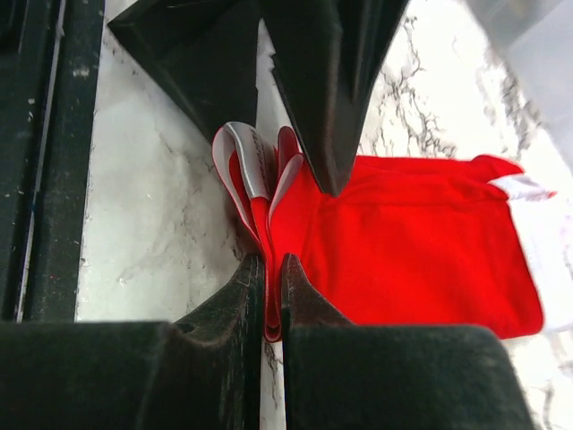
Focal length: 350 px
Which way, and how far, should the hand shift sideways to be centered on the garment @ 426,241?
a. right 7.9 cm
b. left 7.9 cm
a

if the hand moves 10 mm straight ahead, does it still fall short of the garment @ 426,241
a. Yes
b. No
a

